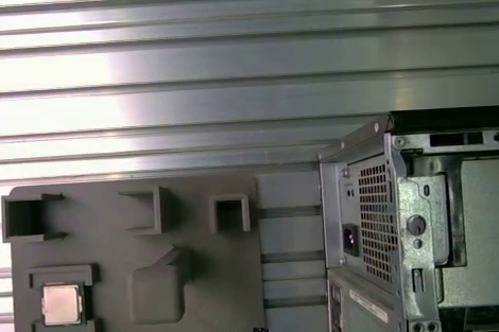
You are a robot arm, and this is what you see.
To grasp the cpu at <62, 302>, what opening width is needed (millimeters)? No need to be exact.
34

